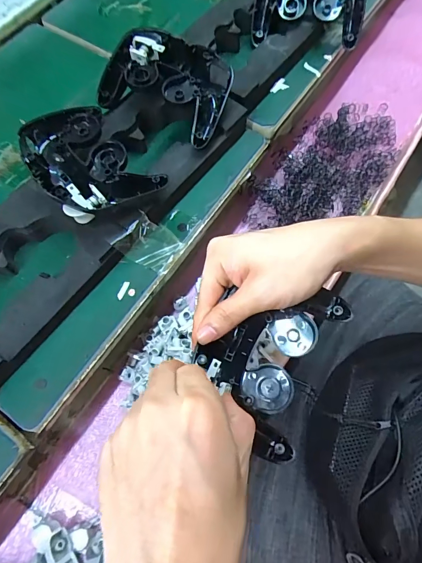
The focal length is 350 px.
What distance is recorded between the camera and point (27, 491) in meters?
0.374

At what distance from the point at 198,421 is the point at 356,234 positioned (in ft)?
0.569

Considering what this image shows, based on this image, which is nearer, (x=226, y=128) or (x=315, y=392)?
(x=226, y=128)

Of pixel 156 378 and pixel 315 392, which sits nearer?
pixel 156 378

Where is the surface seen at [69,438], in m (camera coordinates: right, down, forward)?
(-0.157, 0.175, 0.390)

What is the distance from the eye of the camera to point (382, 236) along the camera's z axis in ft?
0.860

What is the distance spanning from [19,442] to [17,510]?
12.0 cm

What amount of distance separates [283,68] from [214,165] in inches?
6.65

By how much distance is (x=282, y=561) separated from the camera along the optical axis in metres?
0.387

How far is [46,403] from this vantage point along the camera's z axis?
0.314 m

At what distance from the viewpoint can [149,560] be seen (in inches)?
6.10

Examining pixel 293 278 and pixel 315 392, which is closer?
pixel 293 278

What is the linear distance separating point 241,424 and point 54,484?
0.265m

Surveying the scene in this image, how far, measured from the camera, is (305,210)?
48.5cm

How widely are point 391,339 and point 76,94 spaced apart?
0.528m

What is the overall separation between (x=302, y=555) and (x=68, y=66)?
0.677 meters

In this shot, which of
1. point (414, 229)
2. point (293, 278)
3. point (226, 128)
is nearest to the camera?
point (293, 278)

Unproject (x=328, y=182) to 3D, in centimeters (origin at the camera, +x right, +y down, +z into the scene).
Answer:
(16.5, -14.0, 49.3)

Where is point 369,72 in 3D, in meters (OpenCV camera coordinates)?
(0.269, -0.352, 0.592)

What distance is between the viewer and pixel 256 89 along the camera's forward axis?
0.411 metres

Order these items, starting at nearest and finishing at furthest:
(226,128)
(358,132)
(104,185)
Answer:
1. (104,185)
2. (226,128)
3. (358,132)

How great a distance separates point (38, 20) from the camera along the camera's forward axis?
1.707 ft

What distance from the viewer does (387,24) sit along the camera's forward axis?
0.637 meters
